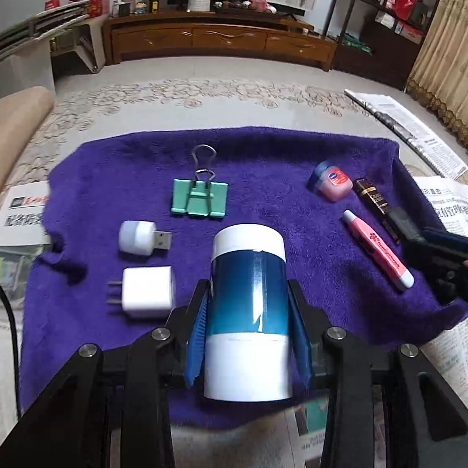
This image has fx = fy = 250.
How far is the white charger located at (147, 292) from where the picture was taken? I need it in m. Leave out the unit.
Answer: 0.126
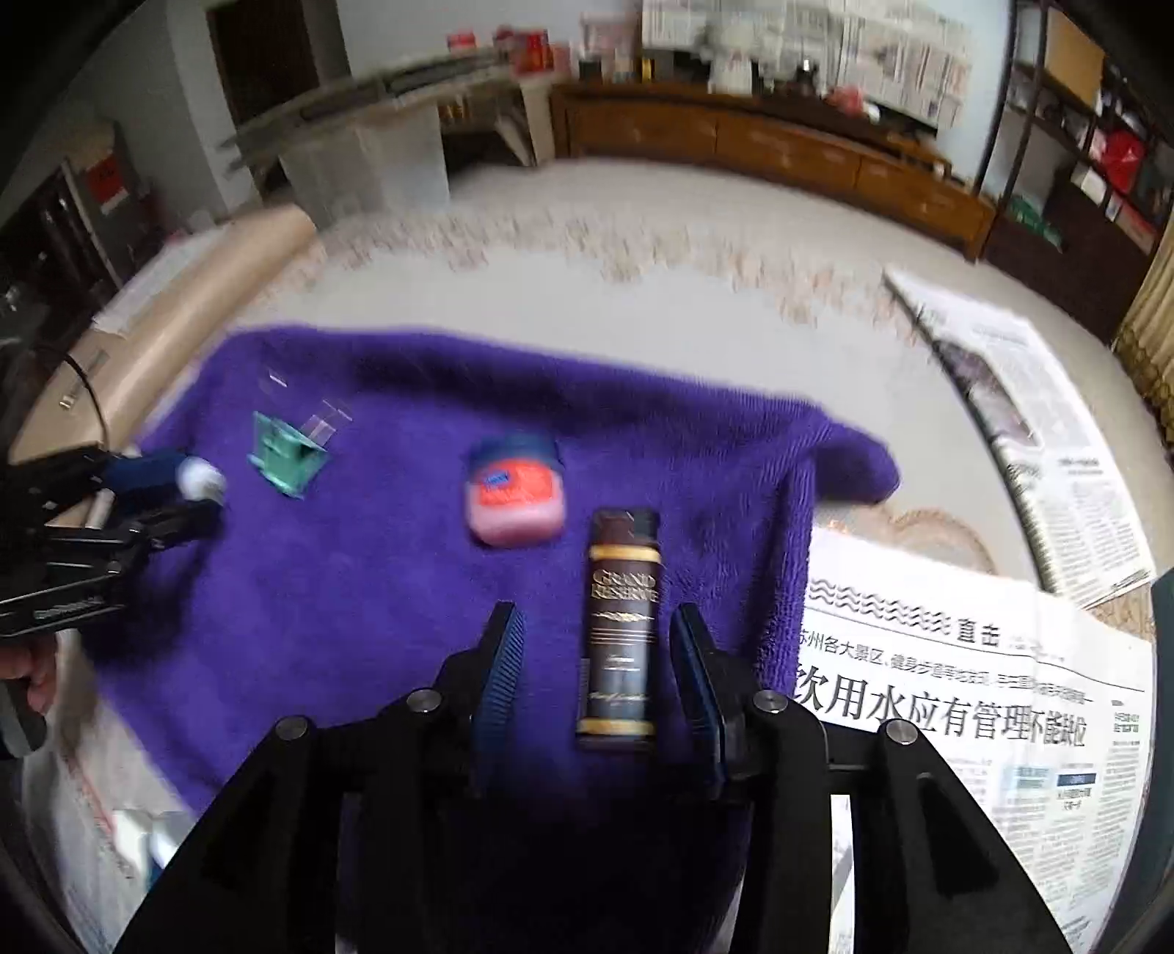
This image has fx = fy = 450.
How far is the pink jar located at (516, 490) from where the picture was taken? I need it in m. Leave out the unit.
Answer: 0.150
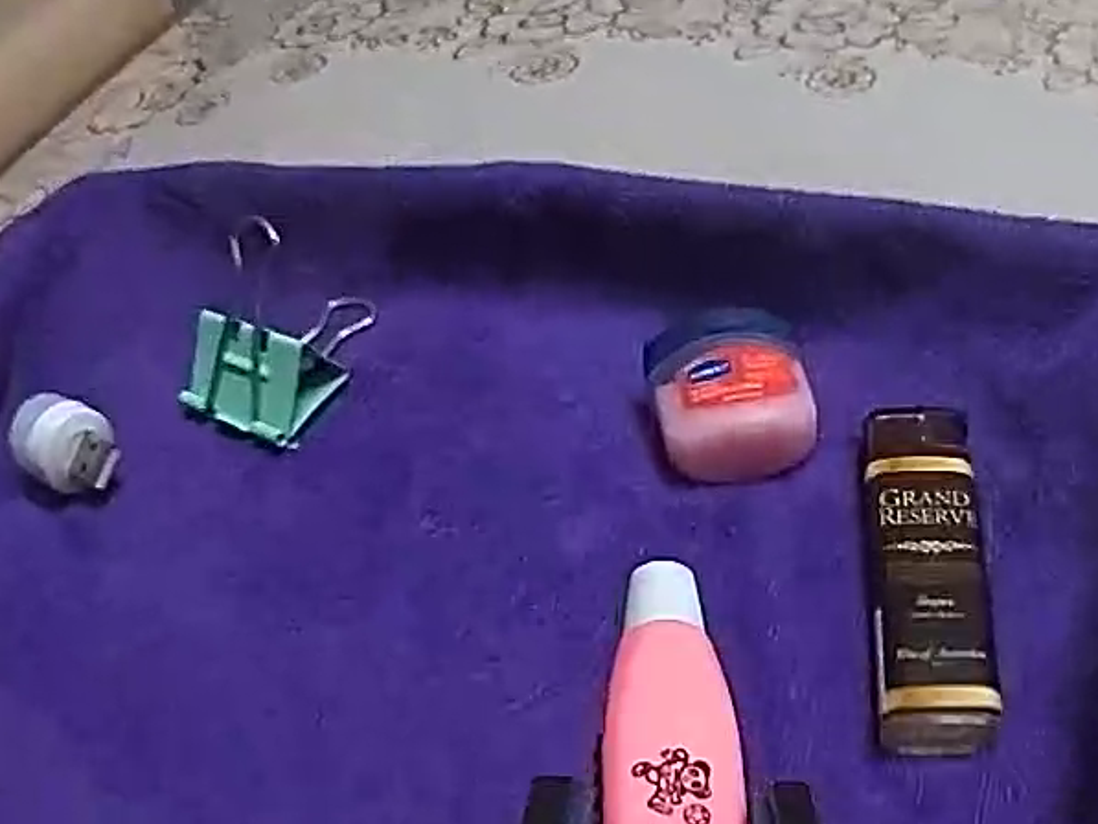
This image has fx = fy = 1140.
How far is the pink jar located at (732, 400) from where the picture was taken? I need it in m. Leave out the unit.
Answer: 0.237
